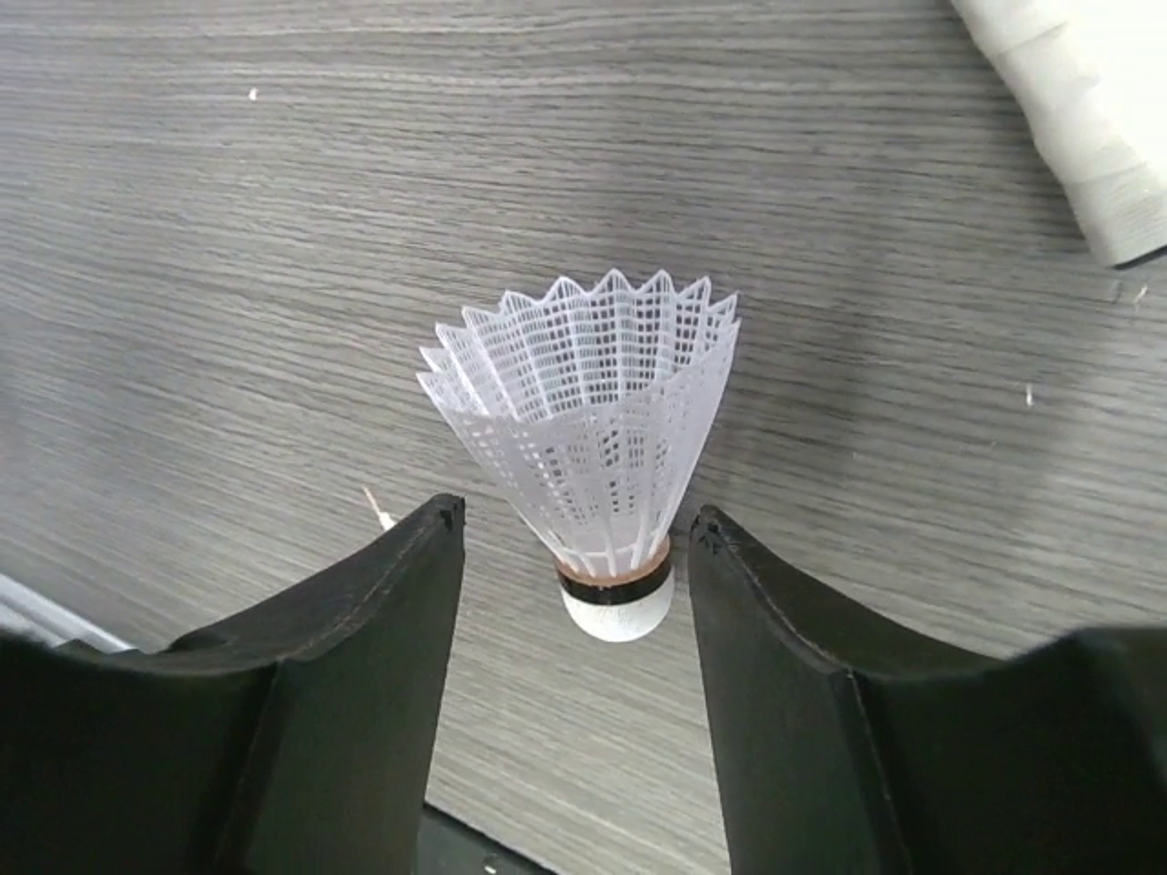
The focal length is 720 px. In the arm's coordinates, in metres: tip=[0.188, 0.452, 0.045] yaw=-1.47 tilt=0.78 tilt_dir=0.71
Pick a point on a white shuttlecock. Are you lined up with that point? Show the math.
White shuttlecock: pixel (633, 356)
Going straight down, the gripper lands at: (572, 522)
Error right in the picture: about 0.001 m
Error up in the picture: about 0.032 m
Picture right, in the arm's axes = (cos(yaw), sin(yaw)) = (cos(-1.47), sin(-1.47)) = (0.101, -0.995)
Picture up, in the arm's axes = (-sin(yaw), cos(yaw)) = (0.995, 0.101)
Move = error right * picture right + error up * picture up = 0.001 * (0.101, -0.995) + 0.032 * (0.995, 0.101) = (0.032, 0.002) m
Target = tip + move = (0.188, 0.452) + (0.032, 0.002) = (0.220, 0.454) m
Length of the move = sqrt(0.032^2 + 0.002^2) = 0.032 m
Lined up (within 0.02 m)? 0.032 >= 0.02, so no
